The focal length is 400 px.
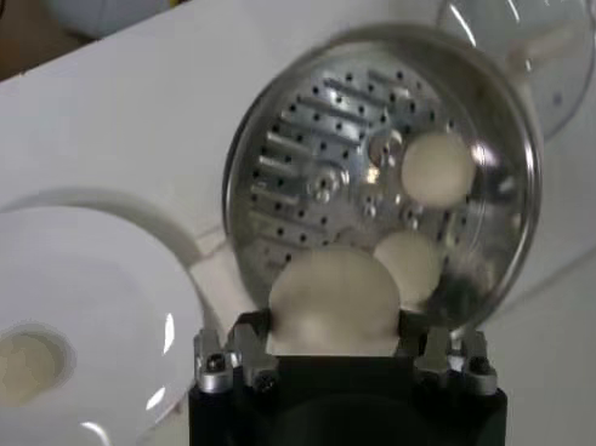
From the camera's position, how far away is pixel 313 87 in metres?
0.37

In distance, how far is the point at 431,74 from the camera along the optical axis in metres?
0.39

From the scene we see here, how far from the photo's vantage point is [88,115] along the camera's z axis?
0.46m

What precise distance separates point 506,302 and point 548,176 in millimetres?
217

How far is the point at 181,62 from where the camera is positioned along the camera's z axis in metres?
0.48

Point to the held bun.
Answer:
(335, 299)

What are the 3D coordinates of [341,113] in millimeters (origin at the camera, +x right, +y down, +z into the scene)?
(42, -106, 382)

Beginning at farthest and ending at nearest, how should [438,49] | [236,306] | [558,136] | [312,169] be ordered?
1. [558,136]
2. [236,306]
3. [312,169]
4. [438,49]

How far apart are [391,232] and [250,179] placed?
0.15 meters

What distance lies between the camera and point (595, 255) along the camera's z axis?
2.189ft

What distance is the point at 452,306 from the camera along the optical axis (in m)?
0.40

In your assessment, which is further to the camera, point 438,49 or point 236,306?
point 236,306

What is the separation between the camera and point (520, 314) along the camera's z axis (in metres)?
0.62

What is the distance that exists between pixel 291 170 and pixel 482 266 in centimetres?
21.9

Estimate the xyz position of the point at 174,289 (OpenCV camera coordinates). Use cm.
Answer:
(-15.2, 8.1, 49.6)

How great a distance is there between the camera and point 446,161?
1.227ft

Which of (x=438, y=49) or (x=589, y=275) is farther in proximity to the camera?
(x=589, y=275)

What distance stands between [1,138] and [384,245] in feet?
1.41
